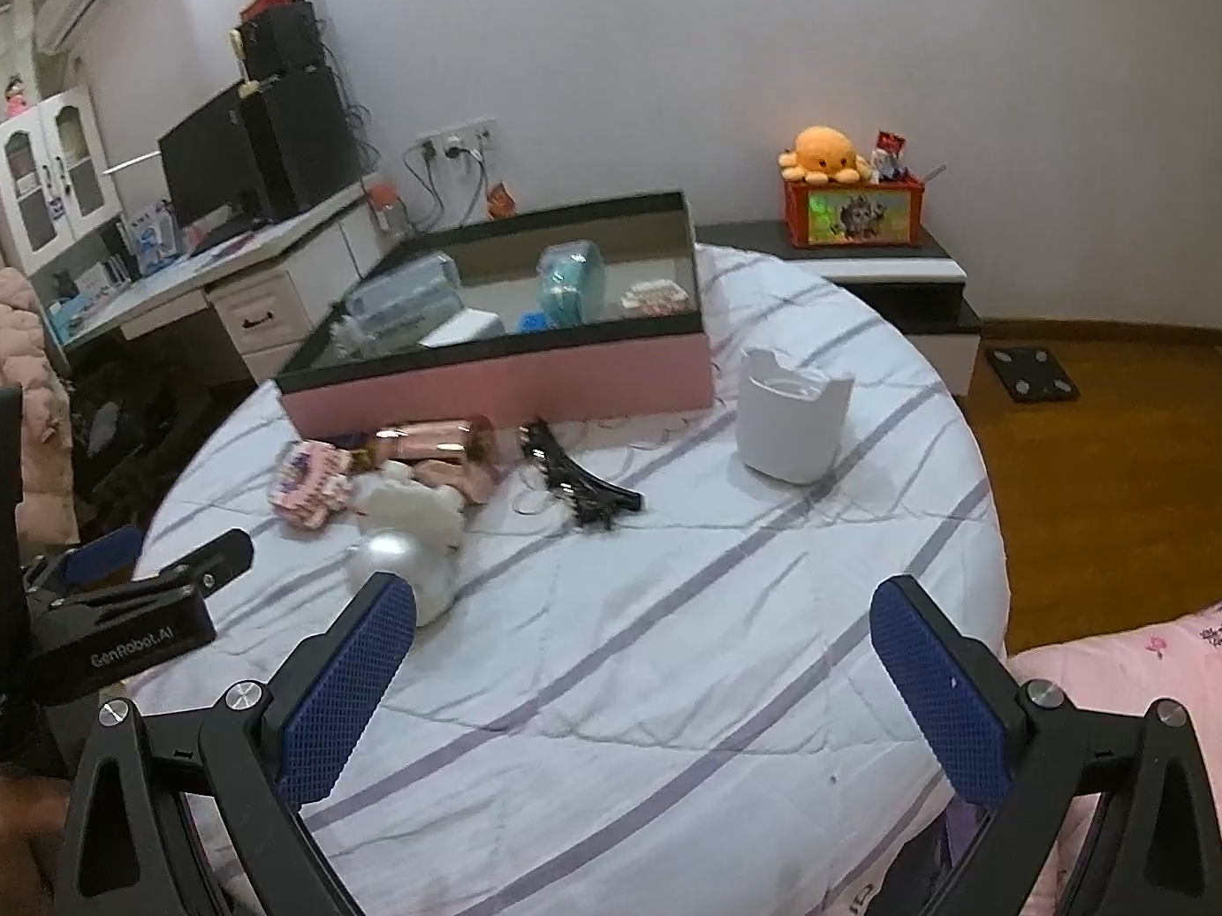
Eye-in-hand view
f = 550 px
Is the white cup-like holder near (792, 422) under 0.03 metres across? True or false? False
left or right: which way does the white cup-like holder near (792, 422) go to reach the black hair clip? left
